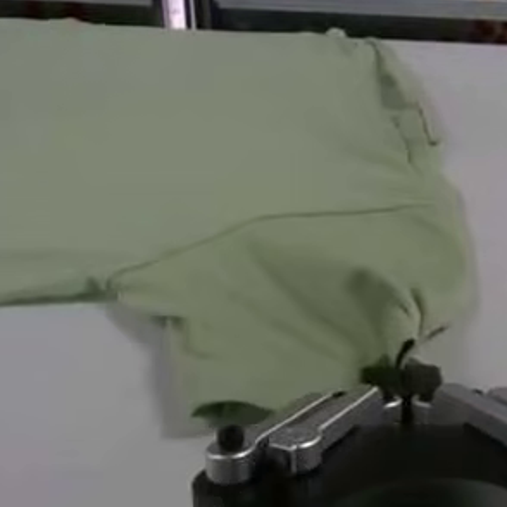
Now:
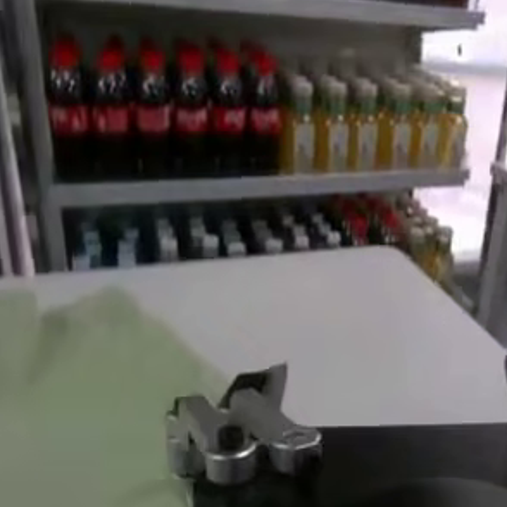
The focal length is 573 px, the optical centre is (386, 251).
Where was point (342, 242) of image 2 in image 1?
hidden
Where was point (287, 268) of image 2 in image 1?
[481, 53]
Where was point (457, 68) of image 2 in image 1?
out of view
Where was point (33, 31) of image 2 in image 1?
out of view
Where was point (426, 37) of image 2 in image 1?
out of view
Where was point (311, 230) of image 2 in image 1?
hidden
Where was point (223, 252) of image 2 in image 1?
hidden
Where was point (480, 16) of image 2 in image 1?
out of view
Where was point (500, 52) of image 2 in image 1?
out of view
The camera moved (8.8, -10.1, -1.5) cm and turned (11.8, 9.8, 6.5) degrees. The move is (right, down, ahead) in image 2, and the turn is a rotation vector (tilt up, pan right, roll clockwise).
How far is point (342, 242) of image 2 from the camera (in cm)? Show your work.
In image 1: hidden, so can't triangulate
Depth by eye: about 132.2 cm
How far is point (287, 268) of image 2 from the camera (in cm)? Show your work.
In image 1: (481, 53)
Lens distortion: small
Without the rotation = (481, 53) rotated by (-11.8, -9.8, -6.5) degrees = (365, 176)
Disparity in y = 176 - 268 = -92 px
Pixels from centre = 176 - 251 = -75 px
Depth = (focal length * move down - pixels from centre * move ahead) / disparity = (573 * (-10.1) - (-75) * (-1.5)) / (-92) = (-5787.3 - 112.5) / (-92) = -5899.8 / (-92) = 64.1 cm
